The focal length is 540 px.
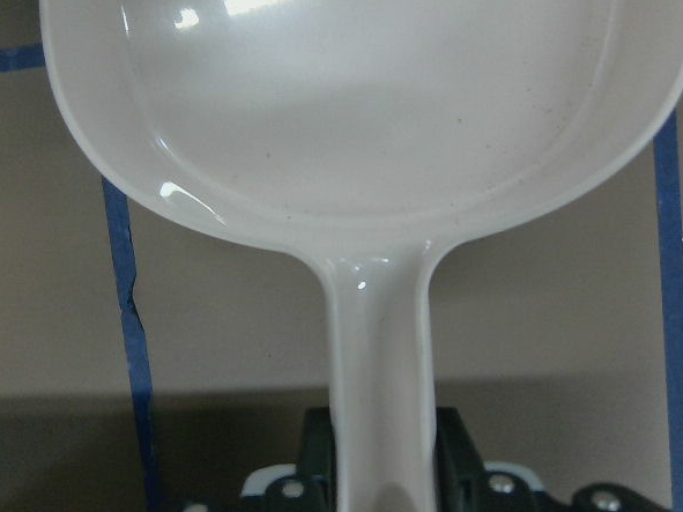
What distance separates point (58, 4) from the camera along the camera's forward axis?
18.9cm

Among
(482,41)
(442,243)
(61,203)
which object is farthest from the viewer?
(61,203)

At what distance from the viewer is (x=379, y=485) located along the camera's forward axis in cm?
15.1

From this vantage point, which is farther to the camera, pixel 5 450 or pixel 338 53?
pixel 5 450

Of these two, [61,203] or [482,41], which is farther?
[61,203]

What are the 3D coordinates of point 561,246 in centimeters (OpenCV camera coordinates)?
(9.4, -0.4, 23.0)

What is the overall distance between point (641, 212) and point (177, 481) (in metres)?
0.24

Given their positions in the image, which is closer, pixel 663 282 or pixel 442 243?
pixel 442 243

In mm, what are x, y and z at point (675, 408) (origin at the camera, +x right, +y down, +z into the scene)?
(146, 67, 235)

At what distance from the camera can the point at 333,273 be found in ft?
0.54

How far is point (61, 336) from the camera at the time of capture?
0.25 metres

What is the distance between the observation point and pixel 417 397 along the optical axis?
0.15 m

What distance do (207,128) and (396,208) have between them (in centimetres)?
8.7

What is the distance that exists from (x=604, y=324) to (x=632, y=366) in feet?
0.07

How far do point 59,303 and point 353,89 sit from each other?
16.3 cm

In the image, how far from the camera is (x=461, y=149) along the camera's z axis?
22.2 cm

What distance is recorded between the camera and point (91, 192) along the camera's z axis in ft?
0.79

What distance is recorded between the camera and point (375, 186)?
22.5 centimetres

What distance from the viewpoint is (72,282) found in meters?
0.24

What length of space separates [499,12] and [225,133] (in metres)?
0.12

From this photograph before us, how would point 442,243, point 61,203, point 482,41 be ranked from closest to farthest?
point 442,243
point 482,41
point 61,203

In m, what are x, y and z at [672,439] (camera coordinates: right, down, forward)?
(0.145, 0.081, 0.236)

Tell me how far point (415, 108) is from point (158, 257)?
0.425 ft
